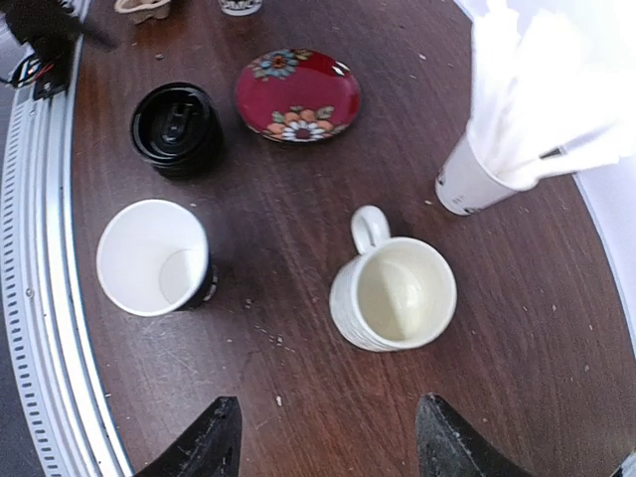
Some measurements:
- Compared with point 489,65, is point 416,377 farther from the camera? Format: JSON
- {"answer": true}
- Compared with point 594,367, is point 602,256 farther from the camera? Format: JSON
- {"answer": true}
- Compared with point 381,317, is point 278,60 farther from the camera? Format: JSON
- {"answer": true}
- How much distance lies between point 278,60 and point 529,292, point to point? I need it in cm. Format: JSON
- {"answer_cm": 44.3}
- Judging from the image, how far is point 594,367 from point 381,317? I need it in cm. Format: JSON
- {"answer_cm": 34.8}
